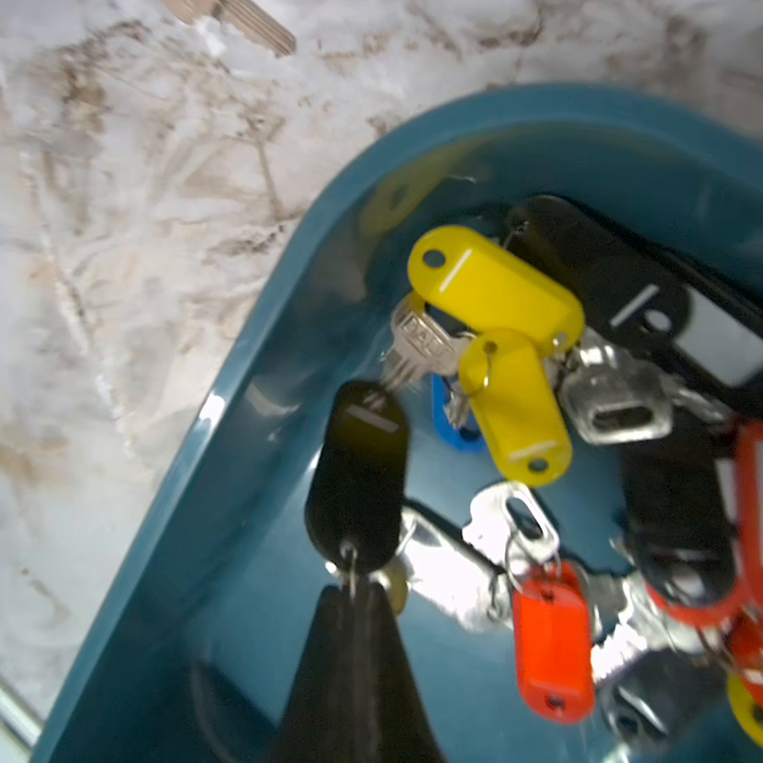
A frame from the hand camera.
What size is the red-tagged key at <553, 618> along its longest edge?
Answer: It's 4.8 centimetres long.
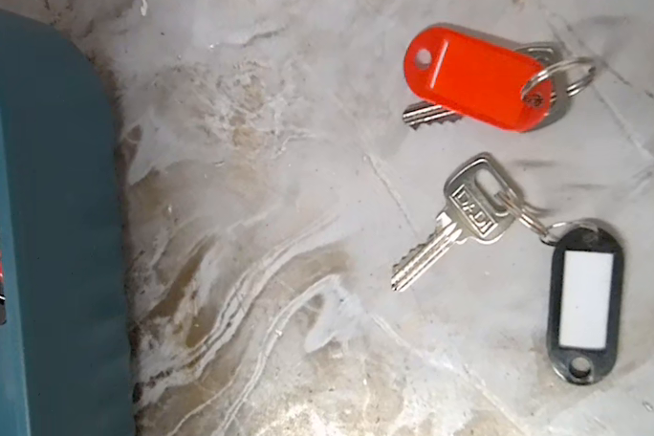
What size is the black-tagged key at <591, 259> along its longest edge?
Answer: It's 5.0 centimetres long.
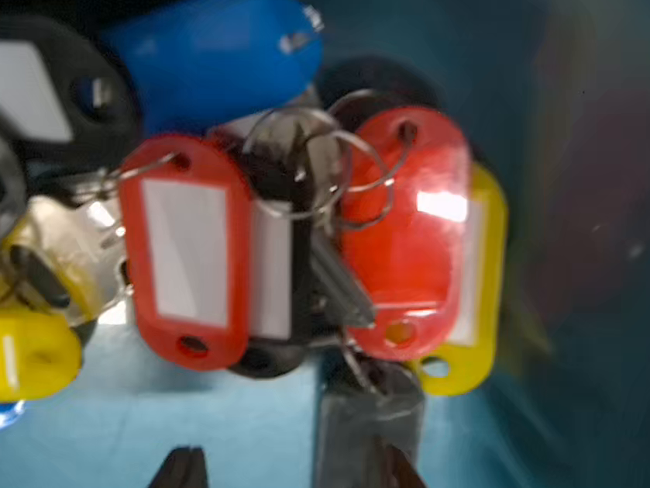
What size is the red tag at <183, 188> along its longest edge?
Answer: It's 3.8 centimetres long.
